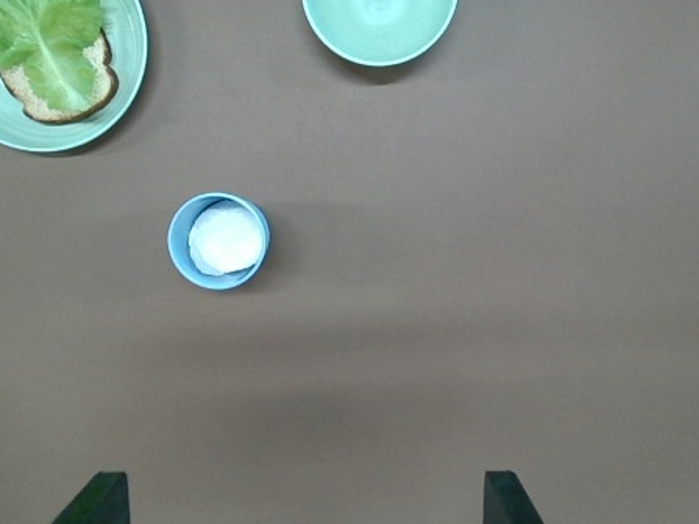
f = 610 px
Q: Find the depth of the point at (303, 52). (in centimeters) Return JSON.
A: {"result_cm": 56.9}
Q: i need the depth for the point at (230, 378)
(in centimeters) Return JSON.
A: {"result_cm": 60.7}
Q: What's the camera's distance to the point at (191, 354) (centimeters)? Return JSON.
A: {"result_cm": 60.3}
Q: From the camera, how far is the point at (426, 194) (centimeters)? Return JSON.
A: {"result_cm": 58.6}
Q: The point at (607, 223) from the point at (230, 378), distance (centimeters)? Return JSON.
A: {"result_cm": 40.4}
Q: Can you measure the point at (25, 460) to the point at (191, 354) (centimeters)? Return JSON.
A: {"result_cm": 20.7}
Q: what is distance of the point at (25, 460) to the camera
(in centimeters) Return JSON.
A: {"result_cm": 61.5}
